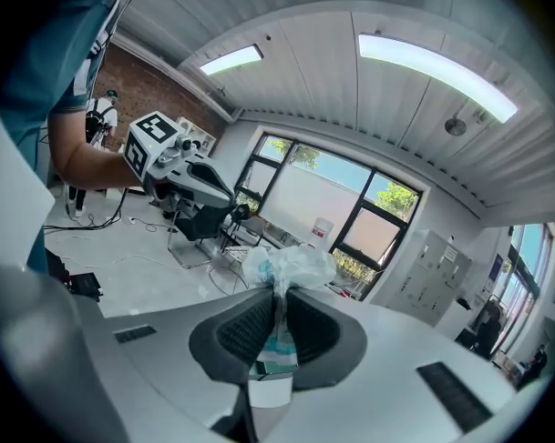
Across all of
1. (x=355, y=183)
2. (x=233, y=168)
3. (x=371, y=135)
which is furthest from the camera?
(x=233, y=168)

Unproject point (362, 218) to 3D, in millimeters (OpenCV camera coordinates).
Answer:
(1635, -47, 2416)

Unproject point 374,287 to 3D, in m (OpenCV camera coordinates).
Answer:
(1.764, 1.228, 2.087)

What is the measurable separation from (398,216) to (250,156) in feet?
12.400

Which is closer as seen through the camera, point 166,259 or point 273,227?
point 166,259

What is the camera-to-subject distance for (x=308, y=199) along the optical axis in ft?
9.423

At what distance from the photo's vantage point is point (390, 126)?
1.477 metres

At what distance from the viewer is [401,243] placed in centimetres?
197.3

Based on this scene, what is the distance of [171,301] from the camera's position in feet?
3.660

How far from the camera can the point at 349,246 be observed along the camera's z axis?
248.7 cm

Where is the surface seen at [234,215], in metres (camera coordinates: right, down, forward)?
(-0.967, -0.142, 3.030)

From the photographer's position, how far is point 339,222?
8.488 feet

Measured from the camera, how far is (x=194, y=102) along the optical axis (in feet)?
8.282

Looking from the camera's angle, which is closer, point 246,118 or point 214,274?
point 214,274

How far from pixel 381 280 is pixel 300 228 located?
6.088 ft

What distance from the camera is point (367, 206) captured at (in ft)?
7.738

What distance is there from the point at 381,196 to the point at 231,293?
3.085 meters

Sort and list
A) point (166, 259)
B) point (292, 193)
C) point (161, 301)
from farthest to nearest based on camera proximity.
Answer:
point (292, 193) > point (166, 259) > point (161, 301)

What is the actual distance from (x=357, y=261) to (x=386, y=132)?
2360mm

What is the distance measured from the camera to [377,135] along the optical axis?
1855mm

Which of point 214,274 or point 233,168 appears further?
point 233,168

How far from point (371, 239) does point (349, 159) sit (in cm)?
167.4

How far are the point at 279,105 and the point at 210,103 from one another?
1772 millimetres
